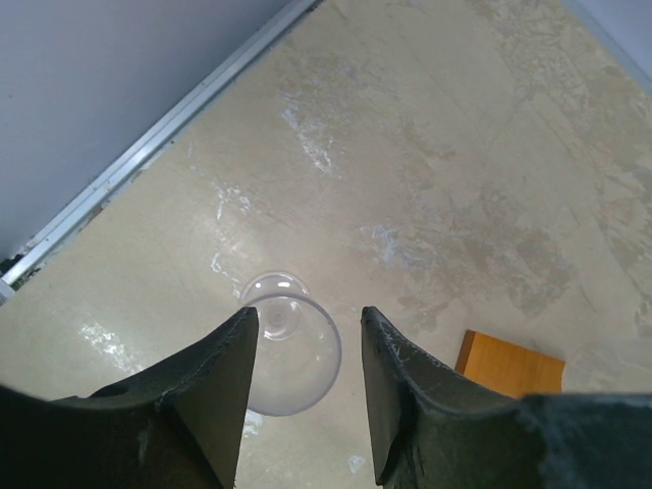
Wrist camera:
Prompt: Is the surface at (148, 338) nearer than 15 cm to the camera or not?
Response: No.

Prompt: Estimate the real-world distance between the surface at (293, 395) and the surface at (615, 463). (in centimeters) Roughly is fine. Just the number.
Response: 37

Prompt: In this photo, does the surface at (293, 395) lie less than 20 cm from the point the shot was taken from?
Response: No.

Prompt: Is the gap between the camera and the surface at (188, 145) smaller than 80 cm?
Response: Yes.

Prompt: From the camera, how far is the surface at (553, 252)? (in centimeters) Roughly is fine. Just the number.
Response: 42

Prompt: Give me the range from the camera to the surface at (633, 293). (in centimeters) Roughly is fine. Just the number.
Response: 43

